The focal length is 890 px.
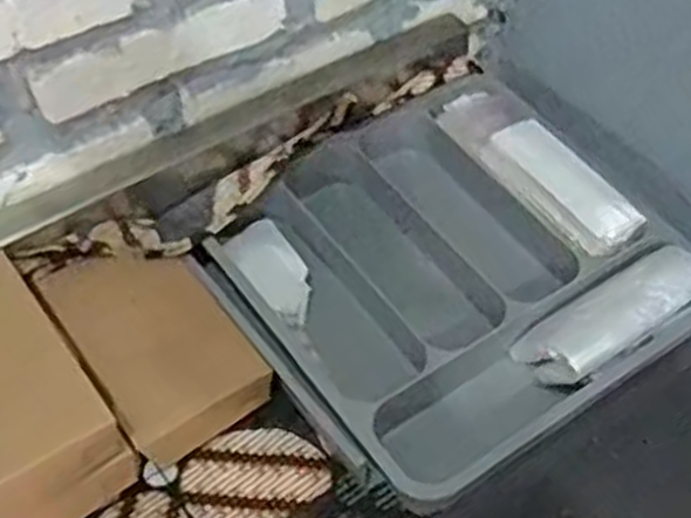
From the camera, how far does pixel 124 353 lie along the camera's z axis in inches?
27.83

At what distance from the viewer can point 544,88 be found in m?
0.915

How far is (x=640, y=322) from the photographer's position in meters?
0.640

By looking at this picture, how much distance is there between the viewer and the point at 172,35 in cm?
72.3

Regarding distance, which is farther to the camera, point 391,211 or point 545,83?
point 545,83

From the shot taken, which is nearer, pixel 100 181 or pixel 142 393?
pixel 142 393

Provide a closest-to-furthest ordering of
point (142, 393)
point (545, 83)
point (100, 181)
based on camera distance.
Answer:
point (142, 393) < point (100, 181) < point (545, 83)

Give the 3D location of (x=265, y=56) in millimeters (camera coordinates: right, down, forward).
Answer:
(-63, -166, 780)

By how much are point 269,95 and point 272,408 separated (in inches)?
11.26

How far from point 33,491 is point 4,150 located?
252mm

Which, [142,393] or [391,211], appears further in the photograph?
[391,211]

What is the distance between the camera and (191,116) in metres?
0.776

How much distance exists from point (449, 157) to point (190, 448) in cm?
34.8

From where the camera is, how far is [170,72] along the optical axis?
742 millimetres

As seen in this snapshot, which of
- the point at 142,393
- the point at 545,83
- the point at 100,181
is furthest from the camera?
the point at 545,83

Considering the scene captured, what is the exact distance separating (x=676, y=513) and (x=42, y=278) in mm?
516

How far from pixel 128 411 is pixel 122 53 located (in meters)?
0.266

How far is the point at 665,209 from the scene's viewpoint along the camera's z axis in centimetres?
81.7

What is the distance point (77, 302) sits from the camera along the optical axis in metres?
0.724

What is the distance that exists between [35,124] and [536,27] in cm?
46.4

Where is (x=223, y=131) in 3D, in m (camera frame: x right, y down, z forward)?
(-0.103, -0.108, 0.813)

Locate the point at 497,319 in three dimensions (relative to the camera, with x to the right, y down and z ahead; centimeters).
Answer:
(12.2, 4.8, 70.6)

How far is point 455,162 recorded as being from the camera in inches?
32.26
